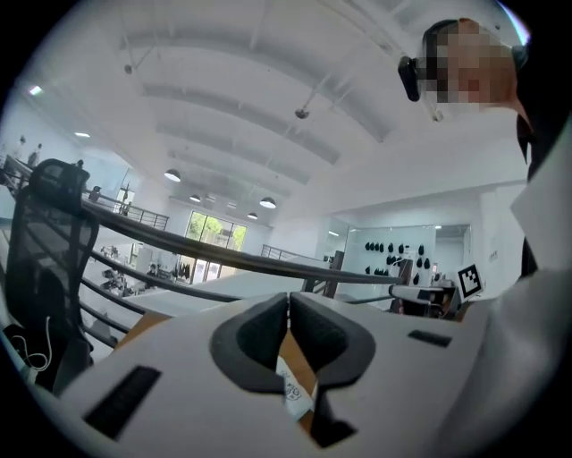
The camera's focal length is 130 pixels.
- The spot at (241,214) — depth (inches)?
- 245.7in
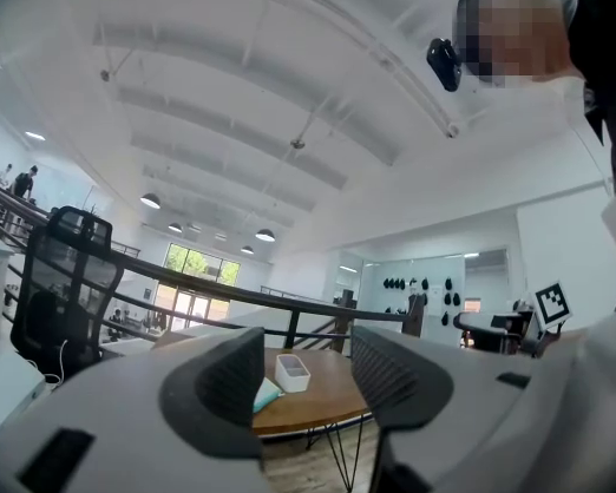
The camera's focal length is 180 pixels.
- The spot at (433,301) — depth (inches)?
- 134.0in
